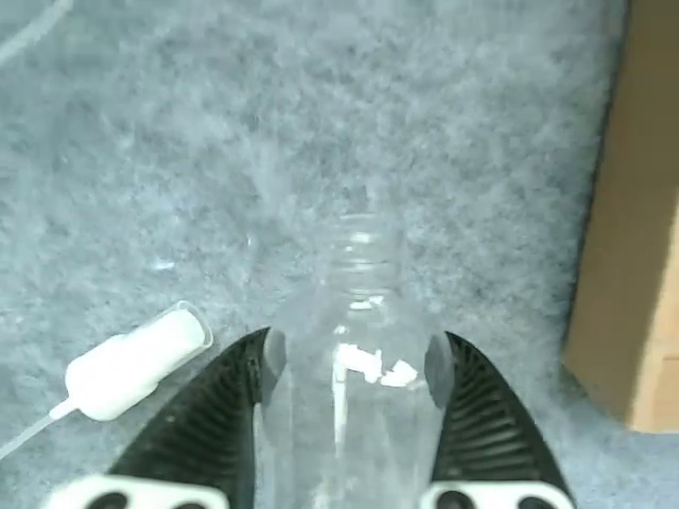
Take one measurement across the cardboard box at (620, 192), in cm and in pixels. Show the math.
Real size ≈ 10.2 cm
Edges: (620, 64), (620, 422)
Size in the image = 422 - 64 = 358 px
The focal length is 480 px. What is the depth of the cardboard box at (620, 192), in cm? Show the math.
Distance = focal length * real size / size in the image = 480 * 10.2 / 358 = 13.7 cm
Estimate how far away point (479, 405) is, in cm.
9.8
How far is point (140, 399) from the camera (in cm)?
15.5
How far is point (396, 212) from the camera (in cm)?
15.2
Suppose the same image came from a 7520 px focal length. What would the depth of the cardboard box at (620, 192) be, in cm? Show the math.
Distance = focal length * real size / size in the image = 7520 * 10.2 / 358 = 214.3 cm
